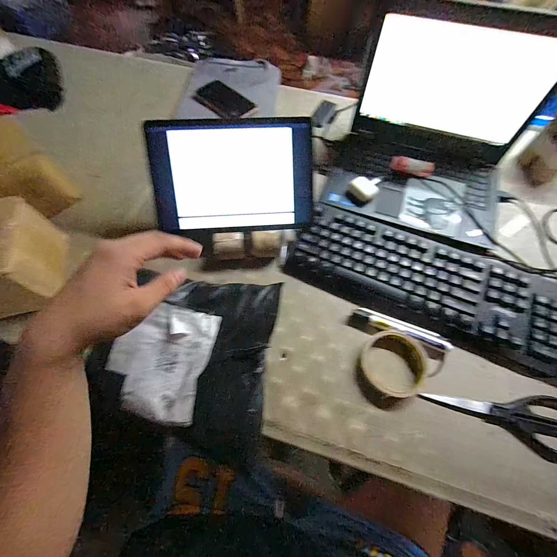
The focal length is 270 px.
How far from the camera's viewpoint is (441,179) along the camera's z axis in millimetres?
524

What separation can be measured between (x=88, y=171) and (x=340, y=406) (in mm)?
628

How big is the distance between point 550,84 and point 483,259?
1.012ft

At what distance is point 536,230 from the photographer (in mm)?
483

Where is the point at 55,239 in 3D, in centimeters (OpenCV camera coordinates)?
(-33.7, -5.9, 40.3)

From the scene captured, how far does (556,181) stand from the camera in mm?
529

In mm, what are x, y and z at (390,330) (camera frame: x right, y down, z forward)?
(161, 75, 384)

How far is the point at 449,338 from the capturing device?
14.97 inches

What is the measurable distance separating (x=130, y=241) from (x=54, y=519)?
250mm

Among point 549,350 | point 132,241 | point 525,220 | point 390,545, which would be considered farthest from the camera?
point 525,220

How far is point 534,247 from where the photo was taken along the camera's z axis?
1.525ft

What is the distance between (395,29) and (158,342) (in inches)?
25.08

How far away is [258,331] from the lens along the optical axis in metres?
0.366

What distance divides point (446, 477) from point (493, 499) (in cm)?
5.3

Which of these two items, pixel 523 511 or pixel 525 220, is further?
pixel 525 220

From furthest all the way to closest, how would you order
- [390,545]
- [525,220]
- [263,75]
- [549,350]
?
[263,75], [525,220], [390,545], [549,350]

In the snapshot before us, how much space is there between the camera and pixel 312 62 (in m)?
2.268

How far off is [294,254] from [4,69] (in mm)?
796

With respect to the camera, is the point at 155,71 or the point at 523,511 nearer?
the point at 523,511

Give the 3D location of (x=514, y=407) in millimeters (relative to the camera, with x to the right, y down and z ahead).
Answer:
(305, 166, 345)

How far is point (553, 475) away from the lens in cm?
32.5

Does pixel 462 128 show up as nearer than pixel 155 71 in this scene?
Yes

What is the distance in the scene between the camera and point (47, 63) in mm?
636
